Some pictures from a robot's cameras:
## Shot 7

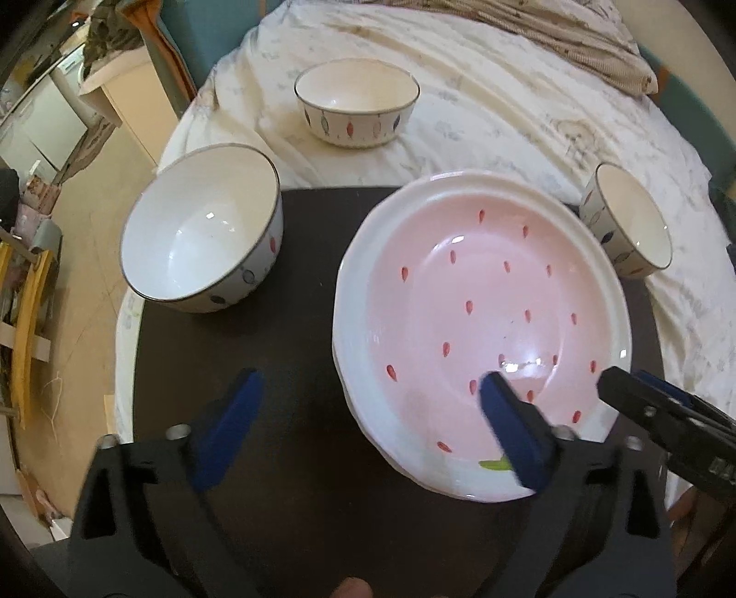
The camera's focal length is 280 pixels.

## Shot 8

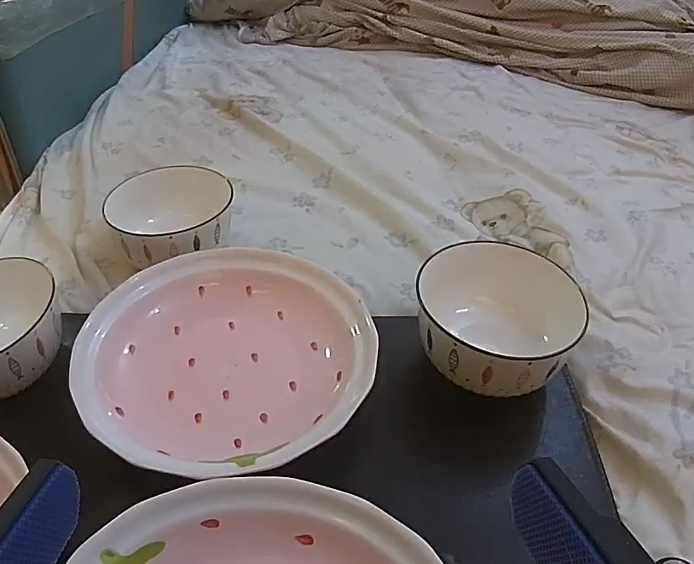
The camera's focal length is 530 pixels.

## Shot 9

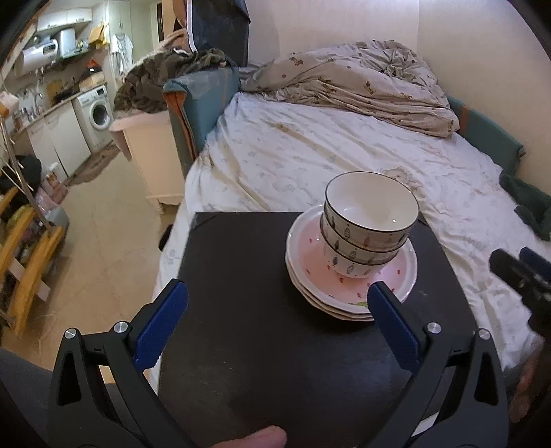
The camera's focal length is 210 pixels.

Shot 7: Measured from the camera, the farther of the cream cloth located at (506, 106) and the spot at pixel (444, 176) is the cream cloth located at (506, 106).
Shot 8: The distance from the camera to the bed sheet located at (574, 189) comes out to 51.3 centimeters.
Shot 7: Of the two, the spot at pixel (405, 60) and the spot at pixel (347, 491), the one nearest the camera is the spot at pixel (347, 491).
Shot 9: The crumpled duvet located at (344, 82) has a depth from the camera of 88.3 centimeters.
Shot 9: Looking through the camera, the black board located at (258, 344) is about 22.7 centimeters away.
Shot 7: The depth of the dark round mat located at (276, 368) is 16.5 centimeters.
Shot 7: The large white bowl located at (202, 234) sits 17.8 centimeters from the camera.
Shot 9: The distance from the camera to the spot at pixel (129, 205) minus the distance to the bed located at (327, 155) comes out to 55.3 centimeters.
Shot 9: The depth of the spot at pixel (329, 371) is 20.1 centimeters.
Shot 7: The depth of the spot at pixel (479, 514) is 13.4 centimeters.
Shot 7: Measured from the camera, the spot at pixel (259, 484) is 13.8 centimeters away.
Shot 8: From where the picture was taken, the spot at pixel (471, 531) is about 25.6 centimeters away.
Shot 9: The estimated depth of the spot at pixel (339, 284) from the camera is 26.7 centimeters.
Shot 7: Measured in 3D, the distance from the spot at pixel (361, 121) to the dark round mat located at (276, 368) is 19.0 centimeters.
